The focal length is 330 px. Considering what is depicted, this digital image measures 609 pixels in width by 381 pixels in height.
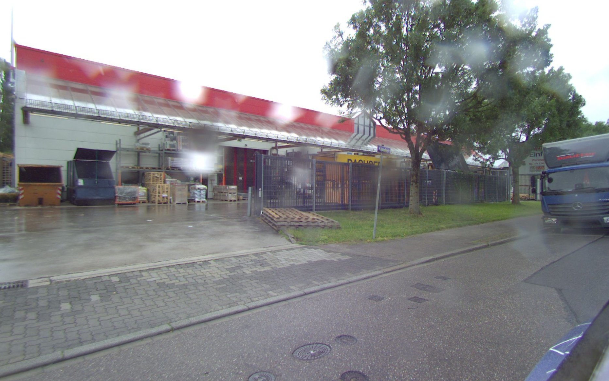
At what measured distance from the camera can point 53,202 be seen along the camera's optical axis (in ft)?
54.9

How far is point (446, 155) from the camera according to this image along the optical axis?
2584 centimetres

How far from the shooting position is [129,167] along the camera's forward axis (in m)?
21.4

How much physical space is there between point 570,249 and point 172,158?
22408 millimetres

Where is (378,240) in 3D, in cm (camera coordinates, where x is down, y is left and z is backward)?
(135, -211, -925)

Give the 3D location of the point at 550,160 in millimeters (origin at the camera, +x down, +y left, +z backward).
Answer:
(-1118, -9599, -12840)

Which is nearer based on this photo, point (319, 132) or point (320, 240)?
point (320, 240)

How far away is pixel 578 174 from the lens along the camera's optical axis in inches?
511

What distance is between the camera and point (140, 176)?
2320cm

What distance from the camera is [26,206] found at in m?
16.2

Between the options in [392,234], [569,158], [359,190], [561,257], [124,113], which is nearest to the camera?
[561,257]

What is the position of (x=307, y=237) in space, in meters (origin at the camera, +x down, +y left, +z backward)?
(1.23, -0.08, -8.89)

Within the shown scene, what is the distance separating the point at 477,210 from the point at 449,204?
410 cm

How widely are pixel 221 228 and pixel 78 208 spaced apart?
11.5 meters

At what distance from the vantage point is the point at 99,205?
1851cm

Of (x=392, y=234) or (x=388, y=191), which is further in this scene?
(x=388, y=191)

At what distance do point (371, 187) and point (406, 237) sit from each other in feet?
26.5

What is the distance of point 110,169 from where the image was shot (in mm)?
21994

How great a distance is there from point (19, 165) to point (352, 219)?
16.7 meters

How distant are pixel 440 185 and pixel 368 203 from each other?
770 cm

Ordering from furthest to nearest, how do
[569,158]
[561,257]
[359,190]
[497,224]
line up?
1. [359,190]
2. [497,224]
3. [569,158]
4. [561,257]

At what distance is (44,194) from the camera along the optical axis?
16.3 metres

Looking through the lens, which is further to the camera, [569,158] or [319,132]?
[319,132]
